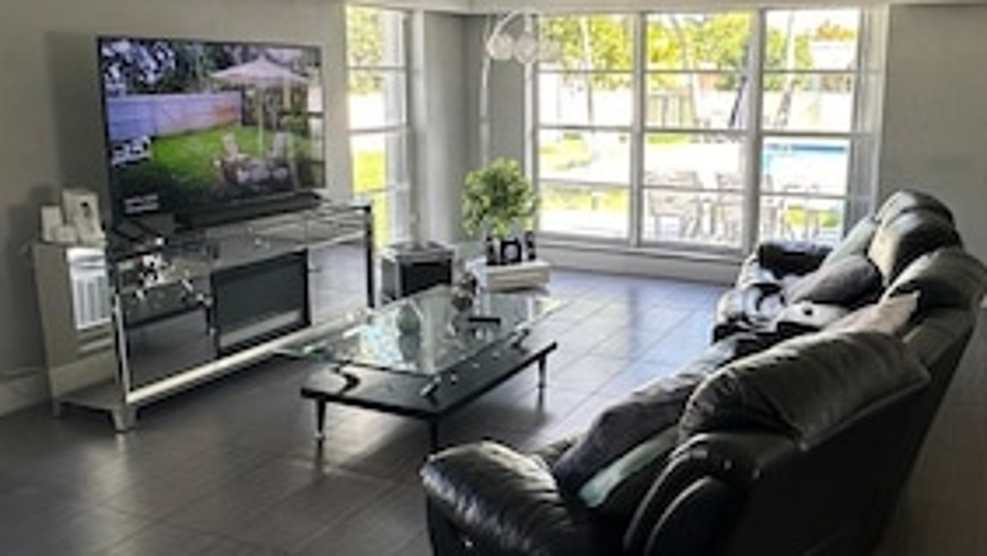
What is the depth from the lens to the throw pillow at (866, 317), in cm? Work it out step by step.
Edge pixels: (823, 330), (919, 296)
Real size parallel to the image plane ≈ 31.2 cm
Apparent size = √((919 - 823)² + (330 - 296)²) = 102 px
Focal length ≈ 900 px
Distance = focal length × real size / apparent size = 900 × 31.2 / 102 = 275.3 cm
